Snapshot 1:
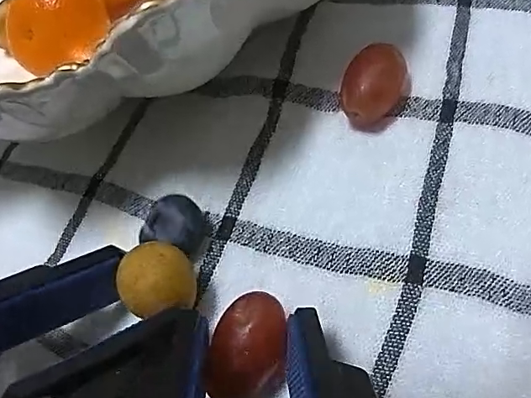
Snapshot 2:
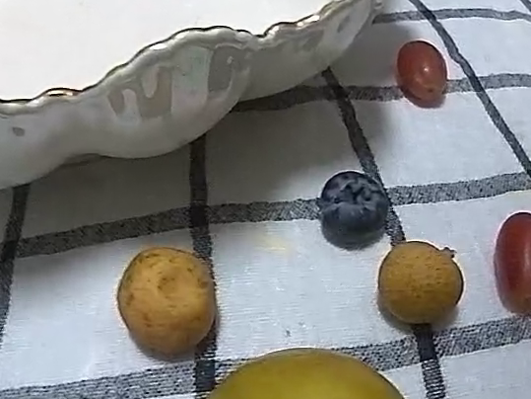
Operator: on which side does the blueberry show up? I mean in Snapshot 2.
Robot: Right
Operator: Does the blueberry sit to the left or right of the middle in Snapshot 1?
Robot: Left
